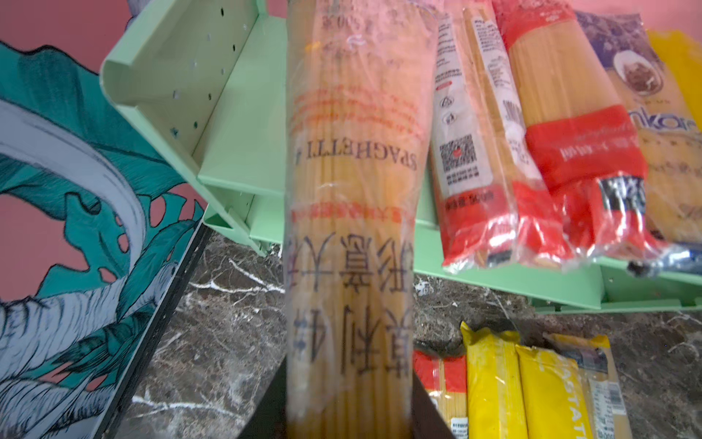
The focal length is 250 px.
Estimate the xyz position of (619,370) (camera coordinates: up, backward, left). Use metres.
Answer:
(-0.250, -0.418, -0.466)

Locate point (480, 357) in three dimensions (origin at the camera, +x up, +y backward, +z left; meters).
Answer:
(-0.212, -0.383, -0.213)

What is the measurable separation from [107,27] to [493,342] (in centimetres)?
63.8

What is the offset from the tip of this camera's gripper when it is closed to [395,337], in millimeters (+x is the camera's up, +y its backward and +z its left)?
(25, 39, -12)

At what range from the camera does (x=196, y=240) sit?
1.640 ft

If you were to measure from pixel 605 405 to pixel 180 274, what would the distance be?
2.317ft

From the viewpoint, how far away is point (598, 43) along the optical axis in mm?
242

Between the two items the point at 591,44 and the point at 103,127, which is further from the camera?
the point at 103,127

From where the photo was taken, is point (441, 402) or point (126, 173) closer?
point (126, 173)

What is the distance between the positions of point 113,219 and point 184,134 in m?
0.241

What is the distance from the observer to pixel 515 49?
0.236m

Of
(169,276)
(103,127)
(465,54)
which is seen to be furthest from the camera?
(169,276)

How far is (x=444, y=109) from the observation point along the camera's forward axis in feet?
0.655

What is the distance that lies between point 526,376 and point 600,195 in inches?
12.83

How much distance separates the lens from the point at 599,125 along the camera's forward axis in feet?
0.587

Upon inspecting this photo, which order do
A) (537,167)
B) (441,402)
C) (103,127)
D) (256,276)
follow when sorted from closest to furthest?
(537,167) → (103,127) → (441,402) → (256,276)

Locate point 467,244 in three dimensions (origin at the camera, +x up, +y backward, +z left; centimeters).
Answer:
(-2.0, -16.0, -8.0)

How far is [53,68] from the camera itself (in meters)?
0.232

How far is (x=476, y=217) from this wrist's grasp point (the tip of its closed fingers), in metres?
0.118

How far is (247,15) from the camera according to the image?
0.251 meters

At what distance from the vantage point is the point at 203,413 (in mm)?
363

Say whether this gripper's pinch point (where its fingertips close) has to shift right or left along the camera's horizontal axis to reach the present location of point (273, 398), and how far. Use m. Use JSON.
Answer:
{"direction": "left", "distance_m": 0.018}

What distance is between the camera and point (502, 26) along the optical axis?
25.3 centimetres

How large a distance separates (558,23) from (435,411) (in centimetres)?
32.9

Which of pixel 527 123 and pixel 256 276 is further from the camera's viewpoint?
pixel 256 276

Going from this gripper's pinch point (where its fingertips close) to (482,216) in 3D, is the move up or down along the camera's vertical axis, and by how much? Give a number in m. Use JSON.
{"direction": "up", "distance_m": 0.048}

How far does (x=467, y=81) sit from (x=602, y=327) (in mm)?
524
